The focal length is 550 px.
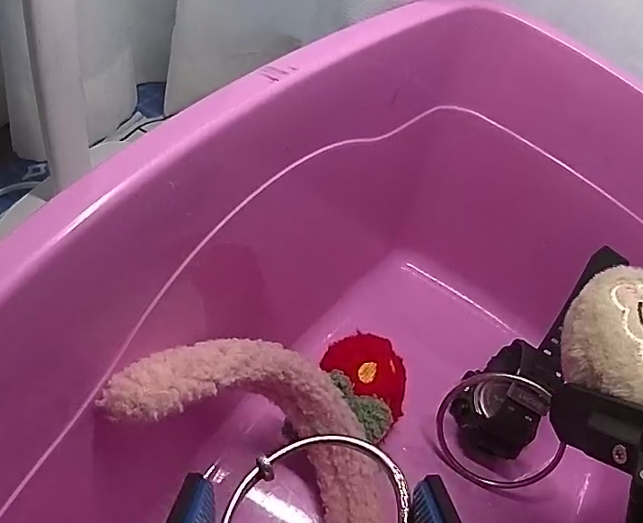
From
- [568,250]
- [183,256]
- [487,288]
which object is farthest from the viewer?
[487,288]

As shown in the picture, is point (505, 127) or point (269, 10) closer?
point (505, 127)

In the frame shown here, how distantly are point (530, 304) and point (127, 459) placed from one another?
266 mm

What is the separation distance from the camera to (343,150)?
23.1 centimetres

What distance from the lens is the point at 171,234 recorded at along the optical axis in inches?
6.15

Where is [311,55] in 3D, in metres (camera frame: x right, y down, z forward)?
(-0.003, -0.072, 0.183)

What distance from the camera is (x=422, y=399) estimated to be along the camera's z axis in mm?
313

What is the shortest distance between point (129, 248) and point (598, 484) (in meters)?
0.300

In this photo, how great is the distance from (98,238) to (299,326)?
180 millimetres

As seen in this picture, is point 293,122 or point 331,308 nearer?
point 293,122

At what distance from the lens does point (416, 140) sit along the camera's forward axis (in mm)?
297

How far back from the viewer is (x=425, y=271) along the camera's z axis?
0.372 m

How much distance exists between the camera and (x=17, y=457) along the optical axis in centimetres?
12.9

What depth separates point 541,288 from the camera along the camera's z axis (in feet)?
1.092

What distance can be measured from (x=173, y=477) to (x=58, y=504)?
8.9 centimetres

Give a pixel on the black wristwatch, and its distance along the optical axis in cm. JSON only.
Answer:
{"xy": [503, 401], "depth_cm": 26.6}

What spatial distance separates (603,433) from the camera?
0.123 meters

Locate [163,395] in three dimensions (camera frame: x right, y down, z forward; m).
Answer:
(-0.049, 0.040, 0.161)

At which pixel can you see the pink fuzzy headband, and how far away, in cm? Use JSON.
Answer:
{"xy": [354, 520], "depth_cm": 23.6}

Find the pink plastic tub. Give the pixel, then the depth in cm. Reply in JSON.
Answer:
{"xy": [63, 306], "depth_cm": 12.5}
